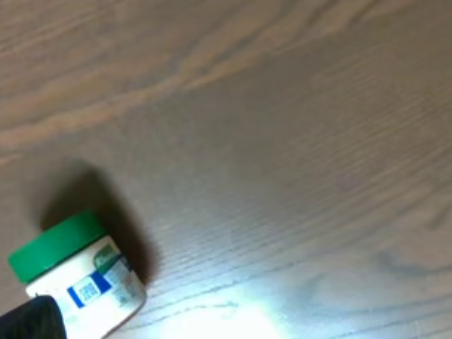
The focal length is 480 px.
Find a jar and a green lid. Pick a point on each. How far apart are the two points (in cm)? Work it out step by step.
Jar: at (71, 268), depth ≈ 32.2 cm
Green lid: at (79, 231), depth ≈ 34.1 cm
Difference in the image plane ≈ 2.2 cm
Depth difference = 34.1 - 32.2 = 1.9 cm
Straight-line distance = √(difference in the image plane² + depth difference²) = √(2.2² + 1.9²) = 2.9 cm
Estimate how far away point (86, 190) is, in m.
0.388
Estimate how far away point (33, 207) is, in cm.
38.7
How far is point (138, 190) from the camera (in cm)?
38.9
